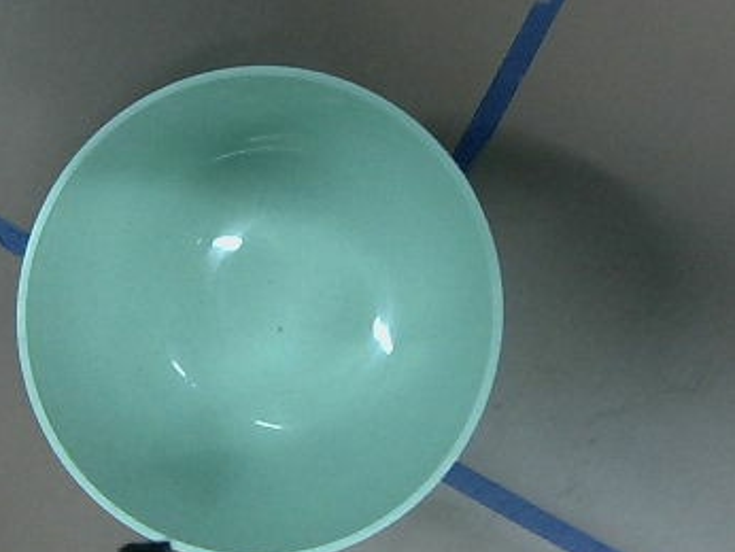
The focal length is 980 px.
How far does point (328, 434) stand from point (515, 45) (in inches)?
6.39

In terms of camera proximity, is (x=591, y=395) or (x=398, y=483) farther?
(x=591, y=395)

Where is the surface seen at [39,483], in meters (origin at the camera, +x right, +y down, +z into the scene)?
(-0.128, 0.080, 0.395)

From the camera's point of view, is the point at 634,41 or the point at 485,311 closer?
the point at 485,311

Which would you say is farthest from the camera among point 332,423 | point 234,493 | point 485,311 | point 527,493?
point 527,493

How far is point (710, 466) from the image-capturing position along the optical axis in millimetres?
391

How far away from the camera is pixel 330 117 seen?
1.059 feet

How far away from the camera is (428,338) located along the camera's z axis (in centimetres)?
35.5

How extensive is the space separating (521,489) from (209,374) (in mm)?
130

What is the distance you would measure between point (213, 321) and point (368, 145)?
96 millimetres

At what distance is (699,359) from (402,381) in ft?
0.395

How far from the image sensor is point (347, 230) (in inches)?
14.56

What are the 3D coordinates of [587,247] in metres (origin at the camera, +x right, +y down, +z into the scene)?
(0.085, -0.011, 0.381)

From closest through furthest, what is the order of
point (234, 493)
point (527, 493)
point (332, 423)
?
point (234, 493)
point (332, 423)
point (527, 493)

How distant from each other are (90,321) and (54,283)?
23 millimetres

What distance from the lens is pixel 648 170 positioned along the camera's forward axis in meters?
0.377

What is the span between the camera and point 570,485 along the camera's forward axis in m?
0.392

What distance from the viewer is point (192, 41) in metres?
0.376

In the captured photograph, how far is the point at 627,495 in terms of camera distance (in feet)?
1.288

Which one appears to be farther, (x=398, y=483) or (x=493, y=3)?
(x=493, y=3)

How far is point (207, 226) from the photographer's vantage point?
368 millimetres

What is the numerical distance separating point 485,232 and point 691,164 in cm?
12.2

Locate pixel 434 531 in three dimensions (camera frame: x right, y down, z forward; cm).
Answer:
(2.6, 10.0, 39.5)
